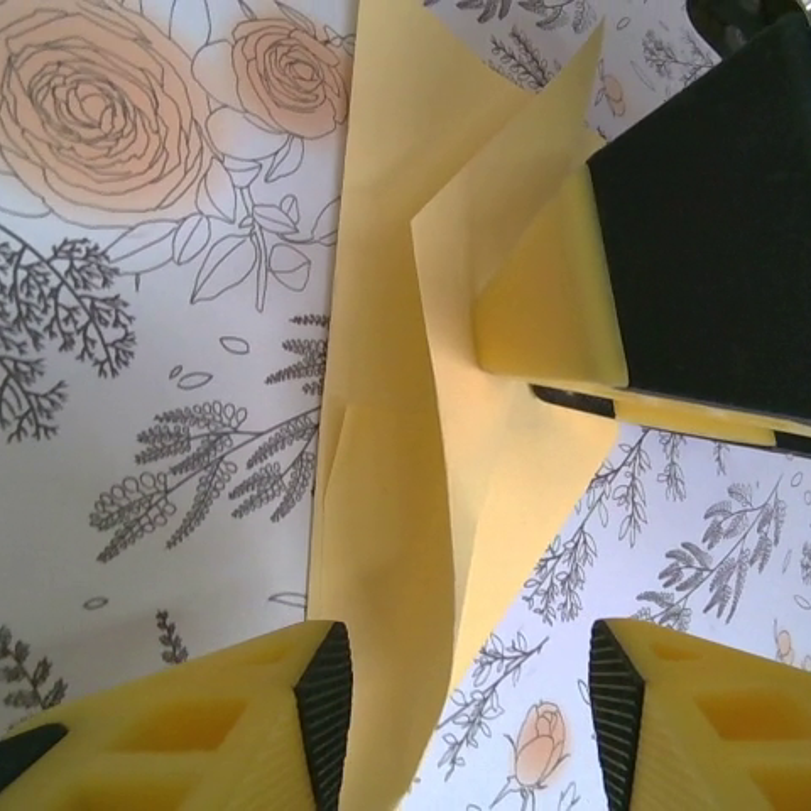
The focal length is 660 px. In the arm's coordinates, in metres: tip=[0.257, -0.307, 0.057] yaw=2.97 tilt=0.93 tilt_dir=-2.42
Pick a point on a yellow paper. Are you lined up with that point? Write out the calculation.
Yellow paper: pixel (440, 511)
Spot straight below the gripper: (326, 625)
Offset right in the picture ≈ 0.026 m
Offset up in the picture ≈ 0.023 m
Picture right, in the arm's axes = (cos(yaw), sin(yaw)) = (cos(2.97), sin(2.97)) = (-0.985, 0.171)
Picture up, in the arm's axes = (-sin(yaw), cos(yaw)) = (-0.171, -0.985)
Move = offset right · picture right + offset up · picture up = 0.026 · (-0.985, 0.171) + 0.023 · (-0.171, -0.985) = (-0.030, -0.018) m
Target = tip + move = (0.257, -0.307) + (-0.030, -0.018) = (0.227, -0.325) m
Distance to move = √((-0.030)² + (-0.018)²) = 0.035 m
Lined up (within 0.02 m)? 0.035 ≥ 0.02, so no
